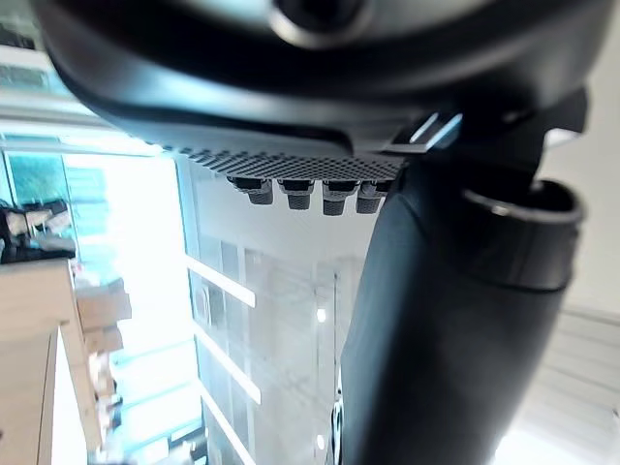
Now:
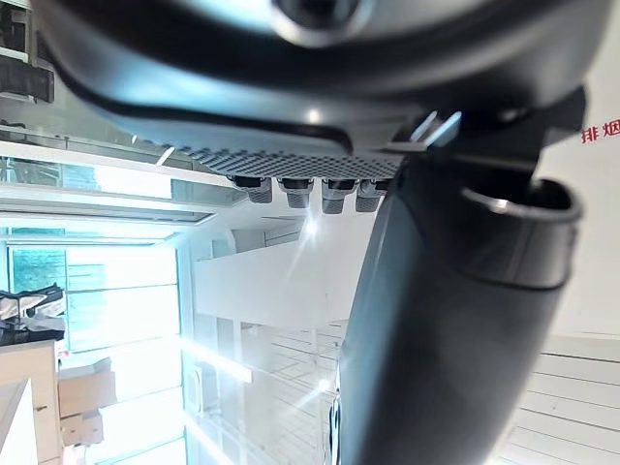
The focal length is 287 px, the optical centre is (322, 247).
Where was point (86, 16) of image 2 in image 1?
on the gripper
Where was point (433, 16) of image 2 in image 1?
on the gripper
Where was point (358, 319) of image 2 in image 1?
on the gripper
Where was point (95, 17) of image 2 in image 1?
on the gripper
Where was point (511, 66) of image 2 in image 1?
on the gripper
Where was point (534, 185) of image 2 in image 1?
on the gripper
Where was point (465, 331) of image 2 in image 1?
on the gripper
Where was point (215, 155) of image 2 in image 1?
on the gripper
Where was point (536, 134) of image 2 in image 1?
on the gripper
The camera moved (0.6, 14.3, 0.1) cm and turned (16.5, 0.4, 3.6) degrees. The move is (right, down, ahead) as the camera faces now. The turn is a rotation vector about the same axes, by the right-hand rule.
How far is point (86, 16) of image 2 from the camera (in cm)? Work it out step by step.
Match in image 1: it moves with the camera, so can't triangulate
Estimated depth ≈ 3.7 cm
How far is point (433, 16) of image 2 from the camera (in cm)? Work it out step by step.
Match in image 1: it moves with the camera, so can't triangulate
Estimated depth ≈ 3.6 cm
